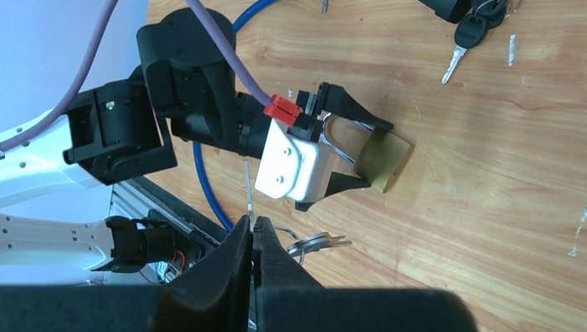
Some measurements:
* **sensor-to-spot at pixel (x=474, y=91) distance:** 33.9cm
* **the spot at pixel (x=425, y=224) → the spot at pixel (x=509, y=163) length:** 9.1cm
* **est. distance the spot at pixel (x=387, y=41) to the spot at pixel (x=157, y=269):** 57.5cm
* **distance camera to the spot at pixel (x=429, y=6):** 34.9cm
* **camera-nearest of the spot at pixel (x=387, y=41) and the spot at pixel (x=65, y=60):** The spot at pixel (x=387, y=41)
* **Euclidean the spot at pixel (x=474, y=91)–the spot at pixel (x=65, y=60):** 75.5cm
